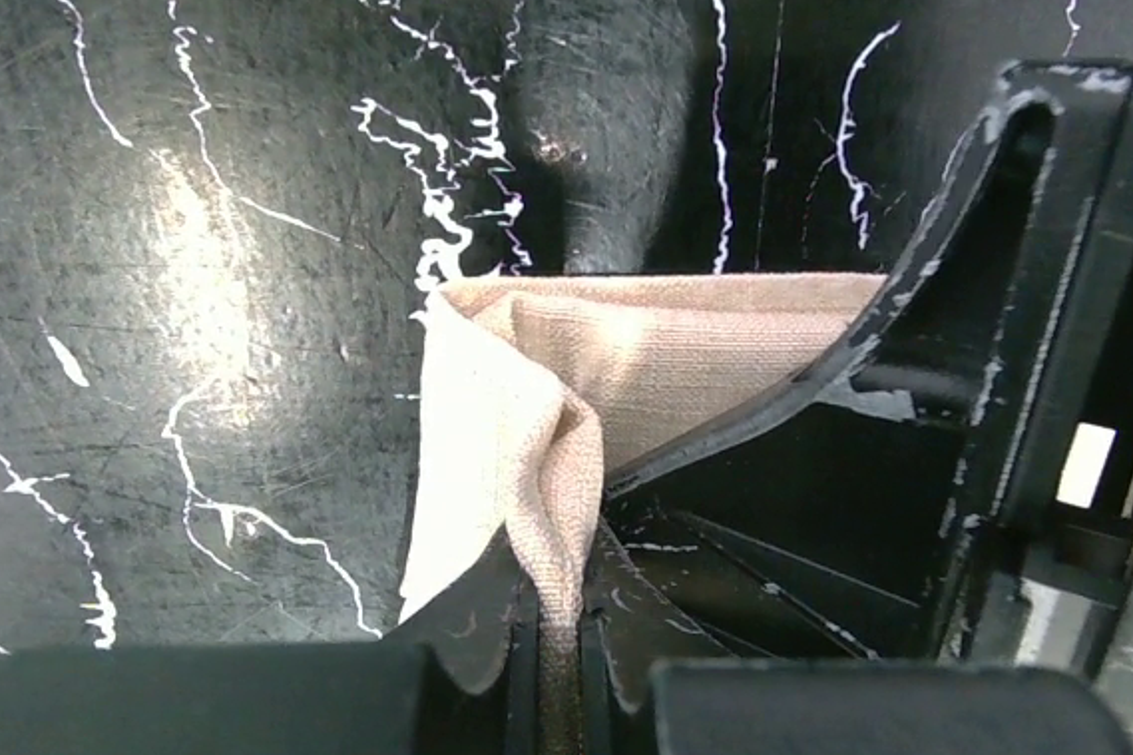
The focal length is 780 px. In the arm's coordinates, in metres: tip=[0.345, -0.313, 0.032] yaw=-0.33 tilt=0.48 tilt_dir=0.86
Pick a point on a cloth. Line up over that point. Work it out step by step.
Cloth: pixel (522, 403)
Going straight down, the gripper lands at: (550, 478)
Error right in the picture ≈ -0.009 m
Error up in the picture ≈ 0.029 m
Picture right, in the arm's axes = (cos(yaw), sin(yaw)) = (cos(-0.33), sin(-0.33)) = (0.946, -0.324)
Picture up, in the arm's axes = (-sin(yaw), cos(yaw)) = (0.324, 0.946)
Move = error right × picture right + error up × picture up = -0.009 × (0.946, -0.324) + 0.029 × (0.324, 0.946) = (0.001, 0.030) m
Goal = tip + move = (0.345, -0.313) + (0.001, 0.030) = (0.346, -0.283) m
Length of the move = √(0.001² + 0.030²) = 0.030 m
Lined up before moving (within 0.02 m)? 0.030 ≥ 0.02, so no
